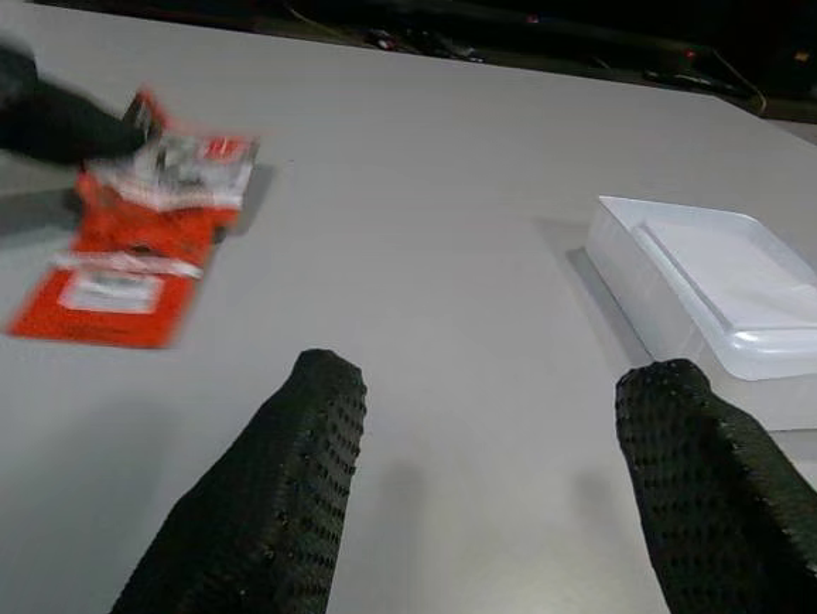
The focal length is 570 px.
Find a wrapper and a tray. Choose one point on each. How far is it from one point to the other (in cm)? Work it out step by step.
Wrapper: pixel (143, 225), depth ~ 23.4 cm
Tray: pixel (735, 304), depth ~ 22.4 cm
Gap across the image ~ 24.1 cm
Depth gap = 23.4 - 22.4 = 1.0 cm
Distance = sqrt(gap across the image**2 + depth gap**2) = sqrt(24.1**2 + 1.0**2) = 24.1 cm
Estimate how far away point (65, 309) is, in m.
0.20
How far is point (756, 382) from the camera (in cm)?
19.4
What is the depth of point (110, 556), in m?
0.13
